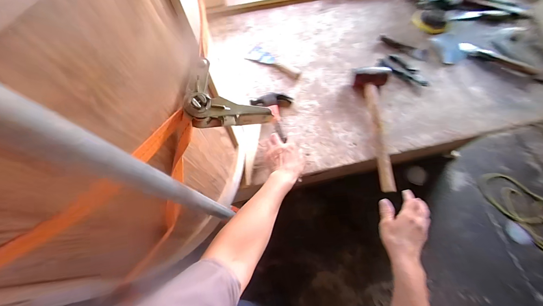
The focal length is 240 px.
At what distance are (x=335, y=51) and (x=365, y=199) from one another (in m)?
0.73

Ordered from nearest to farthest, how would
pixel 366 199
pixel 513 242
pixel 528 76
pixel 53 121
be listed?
1. pixel 53 121
2. pixel 528 76
3. pixel 366 199
4. pixel 513 242

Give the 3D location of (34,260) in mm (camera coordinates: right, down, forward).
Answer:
(-237, 107, 237)

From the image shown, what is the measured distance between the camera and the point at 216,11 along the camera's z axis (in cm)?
82.8

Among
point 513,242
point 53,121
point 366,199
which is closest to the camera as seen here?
point 53,121

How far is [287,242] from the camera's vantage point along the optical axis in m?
1.29

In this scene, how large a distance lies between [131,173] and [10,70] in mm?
97

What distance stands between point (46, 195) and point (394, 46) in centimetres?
90.7

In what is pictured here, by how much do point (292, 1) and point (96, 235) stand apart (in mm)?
917

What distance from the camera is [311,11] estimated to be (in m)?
0.85

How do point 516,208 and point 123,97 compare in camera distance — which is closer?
point 123,97

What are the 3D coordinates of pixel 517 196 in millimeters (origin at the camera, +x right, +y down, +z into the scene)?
(1526, 268, 1471)

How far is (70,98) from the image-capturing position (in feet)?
0.55

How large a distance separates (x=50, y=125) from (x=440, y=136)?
77.9 centimetres

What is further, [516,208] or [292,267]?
[516,208]

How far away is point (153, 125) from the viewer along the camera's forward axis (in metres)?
0.25

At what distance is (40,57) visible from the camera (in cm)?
14.2

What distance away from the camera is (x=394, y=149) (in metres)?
0.64

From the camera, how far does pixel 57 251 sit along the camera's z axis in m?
0.25

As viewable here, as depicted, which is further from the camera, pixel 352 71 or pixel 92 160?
pixel 352 71

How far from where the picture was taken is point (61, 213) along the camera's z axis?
20.8cm

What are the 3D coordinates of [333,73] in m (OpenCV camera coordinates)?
(0.196, -0.253, 0.751)

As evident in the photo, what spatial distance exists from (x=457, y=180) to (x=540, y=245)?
55.3 centimetres
